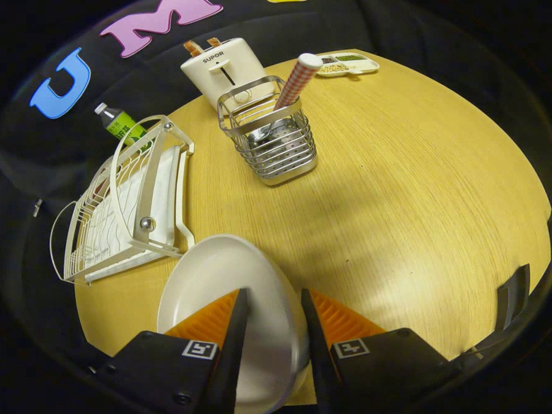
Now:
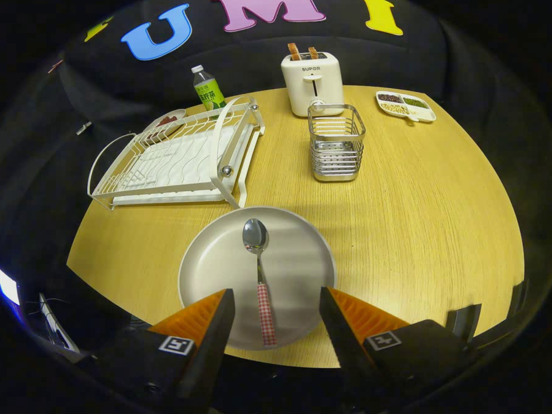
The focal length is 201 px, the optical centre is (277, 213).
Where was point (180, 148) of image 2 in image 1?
[120, 201]
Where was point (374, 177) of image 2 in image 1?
[340, 153]
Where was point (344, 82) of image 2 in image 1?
[264, 62]
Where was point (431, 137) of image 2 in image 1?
[385, 85]
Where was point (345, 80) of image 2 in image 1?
[266, 60]
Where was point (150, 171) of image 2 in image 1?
[101, 238]
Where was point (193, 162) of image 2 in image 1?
[132, 211]
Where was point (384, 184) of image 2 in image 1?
[356, 159]
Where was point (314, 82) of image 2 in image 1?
[224, 71]
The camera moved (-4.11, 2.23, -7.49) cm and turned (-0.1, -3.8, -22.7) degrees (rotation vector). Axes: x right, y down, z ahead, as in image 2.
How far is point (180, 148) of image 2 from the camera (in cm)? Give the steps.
Match in image 1: (120, 201)
Lens distortion: too large to triangulate
Depth by eye: about 43.4 cm
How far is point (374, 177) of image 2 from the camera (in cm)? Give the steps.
Match in image 1: (340, 153)
Lens distortion: too large to triangulate
Depth by eye: about 27.4 cm
